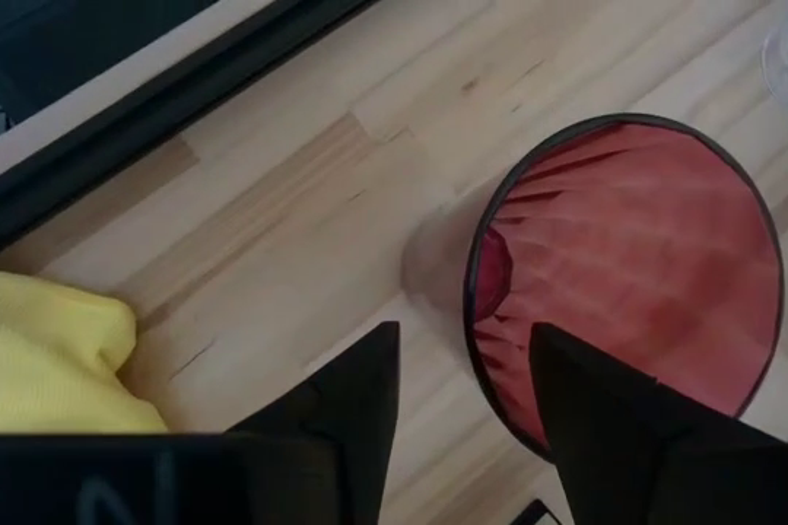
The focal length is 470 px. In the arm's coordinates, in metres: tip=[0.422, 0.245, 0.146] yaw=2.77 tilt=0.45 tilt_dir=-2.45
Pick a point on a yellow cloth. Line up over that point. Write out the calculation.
Yellow cloth: pixel (44, 333)
Where the gripper would land: (387, 314)
Error right in the image ≈ -0.145 m
Error up in the image ≈ -0.004 m
Image right, in the arm's axes = (cos(yaw), sin(yaw)) = (cos(2.77), sin(2.77)) = (-0.932, 0.363)
Image up, in the arm's axes = (-sin(yaw), cos(yaw)) = (-0.363, -0.932)
Move = error right × image right + error up × image up = -0.145 × (-0.932, 0.363) + (-0.004) × (-0.363, -0.932) = (0.137, -0.049) m
Target = tip + move = (0.422, 0.245) + (0.137, -0.049) = (0.559, 0.196) m
Distance to move = √(0.137² + (-0.049)²) = 0.145 m
Already lined up (within 0.02 m)? 0.145 ≥ 0.02, so no
